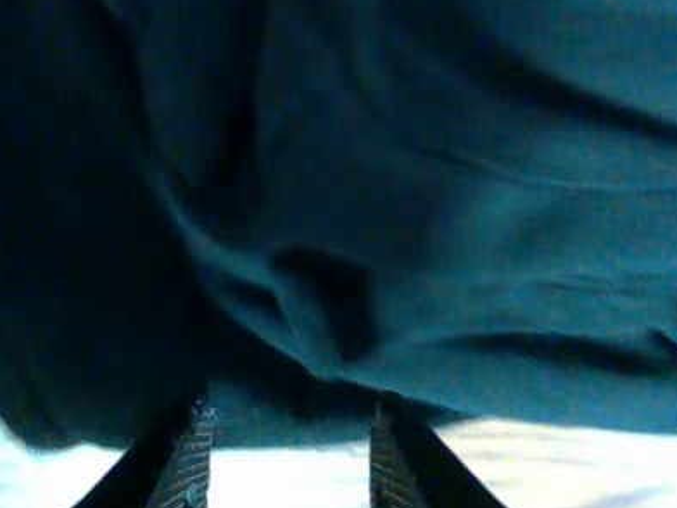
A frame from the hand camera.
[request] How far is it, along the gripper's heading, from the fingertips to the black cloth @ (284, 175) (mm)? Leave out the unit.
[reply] 26
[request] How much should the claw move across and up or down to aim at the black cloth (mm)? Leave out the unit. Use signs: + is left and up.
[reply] [-2, 35]
